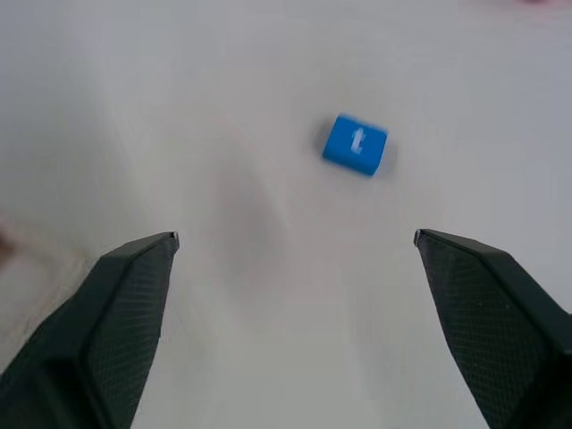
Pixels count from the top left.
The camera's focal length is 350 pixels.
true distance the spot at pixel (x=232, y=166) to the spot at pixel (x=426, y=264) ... 0.132 m.
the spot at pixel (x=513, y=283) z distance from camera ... 0.065 m.
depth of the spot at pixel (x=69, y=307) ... 0.061 m.
